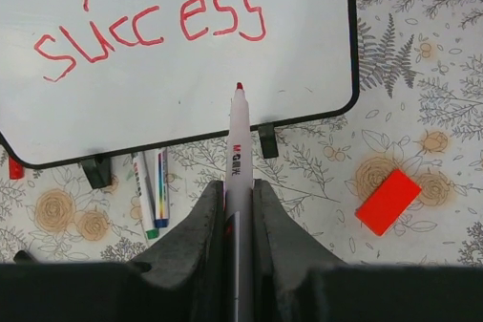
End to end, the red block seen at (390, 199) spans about 50mm.
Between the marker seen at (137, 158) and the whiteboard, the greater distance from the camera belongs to the marker.
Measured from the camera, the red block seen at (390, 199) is 326mm away.
